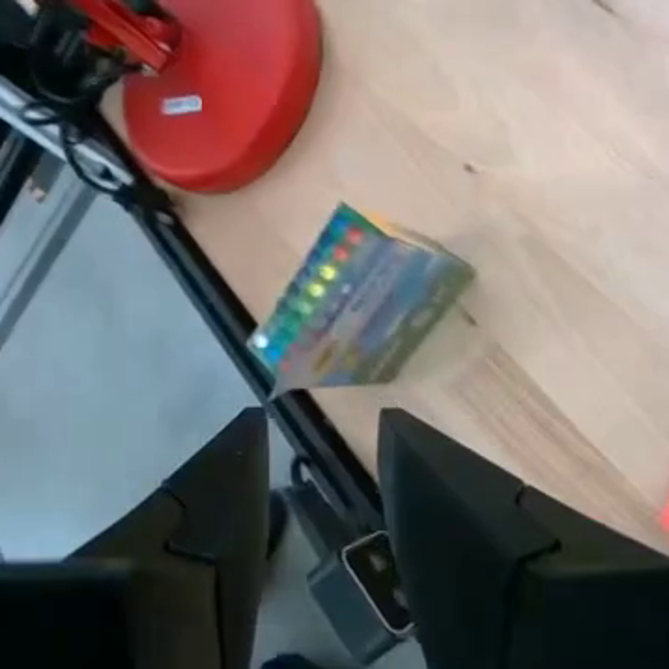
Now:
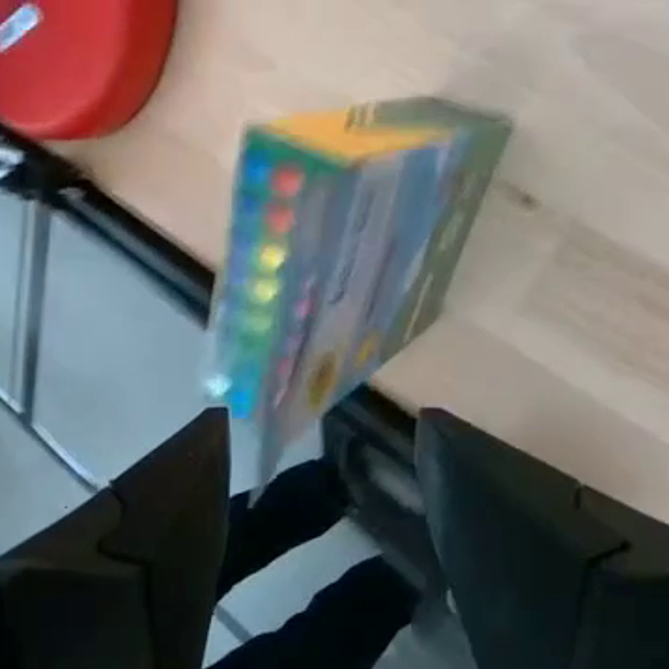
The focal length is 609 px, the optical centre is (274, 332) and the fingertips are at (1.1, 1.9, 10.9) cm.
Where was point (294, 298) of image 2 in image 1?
[333, 297]
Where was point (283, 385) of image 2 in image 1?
[305, 348]
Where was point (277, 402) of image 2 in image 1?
[298, 357]
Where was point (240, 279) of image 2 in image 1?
[307, 278]
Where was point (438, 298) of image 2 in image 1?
[398, 365]
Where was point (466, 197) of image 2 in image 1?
[437, 301]
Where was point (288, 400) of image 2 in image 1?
[304, 359]
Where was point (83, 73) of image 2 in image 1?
[214, 150]
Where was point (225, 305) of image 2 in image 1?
[290, 288]
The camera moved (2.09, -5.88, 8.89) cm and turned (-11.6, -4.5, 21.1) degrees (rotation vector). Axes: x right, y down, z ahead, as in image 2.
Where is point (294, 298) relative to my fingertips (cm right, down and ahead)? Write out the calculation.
In image 1: (333, 297)
Lens distortion: small
Corrected for the turn = (333, 297) rotated by (11.6, 4.5, -21.1) degrees = (343, 143)
Disparity in y = 143 - 298 = -155 px
Pixels from centre = 143 - 332 = -189 px
Depth = (focal length * move down - pixels from centre * move ahead) / disparity = (609 * (-5.88) - (-189) * 8.89) / (-155) = (-3580.92 - (-1680.21)) / (-155) = -1900.71 / (-155) = 12.3 cm
Right of the camera = (x - centre x) * depth / focal length = (294 - 274) * 12.3 / 609 = 0.4 cm
Down from the camera = (y - centre y) * depth / focal length = (298 - 332) * 12.3 / 609 = -0.7 cm
Offset = (right, down, depth) - fingertips = (0.4, -0.7, 12.3) - (1.1, 1.9, 10.9) = (-0.7, -2.6, 1.4) cm
Between the fingers? no
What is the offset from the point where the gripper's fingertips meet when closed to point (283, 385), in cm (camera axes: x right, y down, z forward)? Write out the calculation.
In image 1: (305, 348)
Lens distortion: small
Corrected for the turn = (305, 348) rotated by (11.6, 4.5, -21.1) degrees = (334, 204)
Disparity in y = 204 - 385 = -181 px
Pixels from centre = 204 - 332 = -128 px
Depth = (focal length * move down - pixels from centre * move ahead) / disparity = (609 * (-5.88) - (-128) * 8.89) / (-181) = (-3580.92 - (-1137.92)) / (-181) = -2443 / (-181) = 13.5 cm
Right of the camera = (x - centre x) * depth / focal length = (283 - 274) * 13.5 / 609 = 0.2 cm
Down from the camera = (y - centre y) * depth / focal length = (385 - 332) * 13.5 / 609 = 1.2 cm
Offset = (right, down, depth) - fingertips = (0.2, 1.2, 13.5) - (1.1, 1.9, 10.9) = (-0.9, -0.7, 2.6) cm
Between the fingers? no
